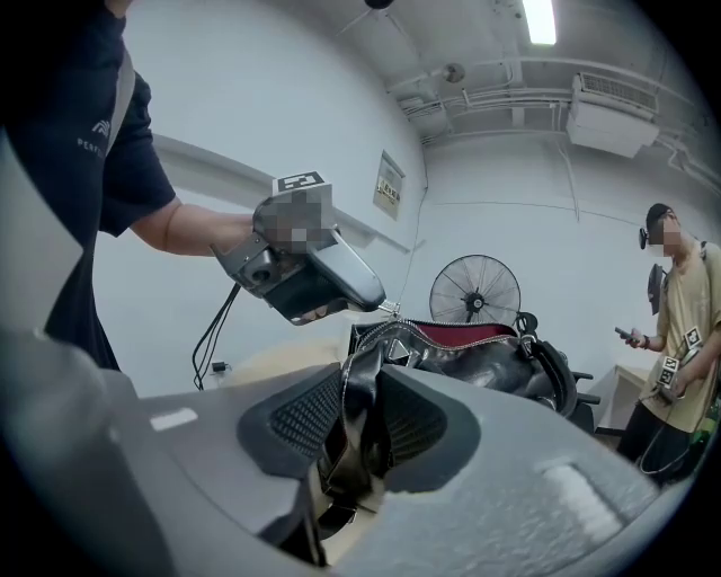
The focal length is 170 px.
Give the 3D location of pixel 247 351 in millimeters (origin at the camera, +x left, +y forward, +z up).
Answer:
(643, 818, -400)

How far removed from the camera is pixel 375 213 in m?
1.354

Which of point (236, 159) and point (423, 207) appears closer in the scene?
point (236, 159)

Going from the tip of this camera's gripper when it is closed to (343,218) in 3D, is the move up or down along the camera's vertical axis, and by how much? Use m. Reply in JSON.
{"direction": "up", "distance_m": 0.513}

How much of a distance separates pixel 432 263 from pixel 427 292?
0.336 meters

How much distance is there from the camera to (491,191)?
1.463 meters

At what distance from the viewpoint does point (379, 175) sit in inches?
53.15

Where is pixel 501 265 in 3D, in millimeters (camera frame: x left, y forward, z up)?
(-1132, 1141, 120)

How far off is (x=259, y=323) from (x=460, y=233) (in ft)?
6.540

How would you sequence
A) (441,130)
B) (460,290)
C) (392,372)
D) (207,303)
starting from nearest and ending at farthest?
(392,372) → (207,303) → (460,290) → (441,130)

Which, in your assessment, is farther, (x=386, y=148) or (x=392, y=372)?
(x=386, y=148)

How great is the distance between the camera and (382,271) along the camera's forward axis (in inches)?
65.47

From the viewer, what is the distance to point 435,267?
1.811 metres

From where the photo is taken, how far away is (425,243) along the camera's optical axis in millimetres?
1911

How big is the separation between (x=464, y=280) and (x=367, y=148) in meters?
1.334

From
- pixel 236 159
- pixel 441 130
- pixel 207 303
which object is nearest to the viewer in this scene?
pixel 236 159

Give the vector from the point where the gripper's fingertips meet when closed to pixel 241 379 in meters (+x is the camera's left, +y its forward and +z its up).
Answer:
(0.318, 0.263, -0.216)

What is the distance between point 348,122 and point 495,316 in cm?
189.2

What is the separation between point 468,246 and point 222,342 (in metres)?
2.175

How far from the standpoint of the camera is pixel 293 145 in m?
0.751

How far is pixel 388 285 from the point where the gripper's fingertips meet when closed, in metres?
1.697

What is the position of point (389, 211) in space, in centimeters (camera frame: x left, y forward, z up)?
(-26.5, 153.2, 65.2)

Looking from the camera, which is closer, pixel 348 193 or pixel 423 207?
pixel 348 193

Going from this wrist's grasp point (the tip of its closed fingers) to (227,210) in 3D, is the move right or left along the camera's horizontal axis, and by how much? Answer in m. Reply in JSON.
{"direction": "left", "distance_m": 0.658}

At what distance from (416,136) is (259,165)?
2.041 metres

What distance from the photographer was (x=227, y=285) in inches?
28.66

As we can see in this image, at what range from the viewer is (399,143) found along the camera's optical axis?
1472 mm
